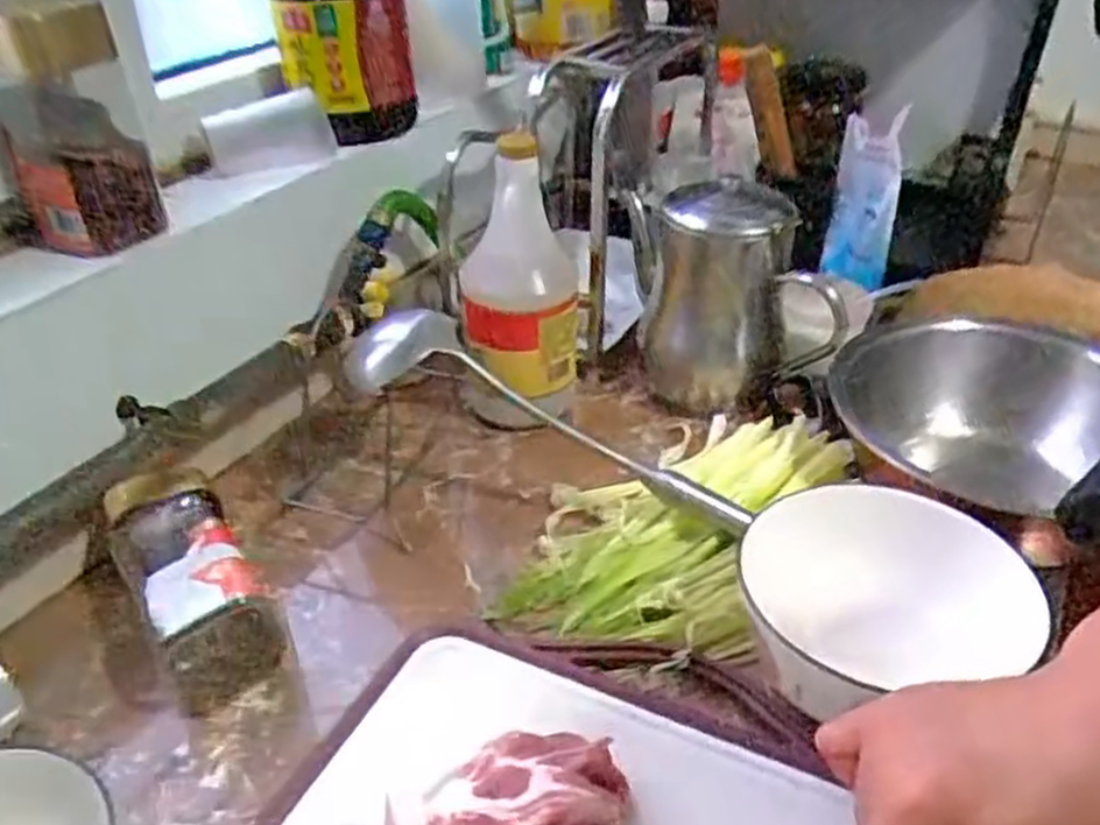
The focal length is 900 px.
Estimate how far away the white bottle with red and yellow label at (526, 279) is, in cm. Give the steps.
Endpoints: (519, 129), (519, 429)
Physical size: about 22.8 cm
Apparent size = 429 - 129 = 300 px
Distance = focal length * physical size / apparent size = 900 * 22.8 / 300 = 68.4 cm
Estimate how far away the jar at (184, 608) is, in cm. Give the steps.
Endpoints: (144, 474), (245, 692)
Physical size: about 14.3 cm
Apparent size = sqrt((245 - 144)^2 + (692 - 474)^2) = 240 px
Distance = focal length * physical size / apparent size = 900 * 14.3 / 240 = 53.6 cm
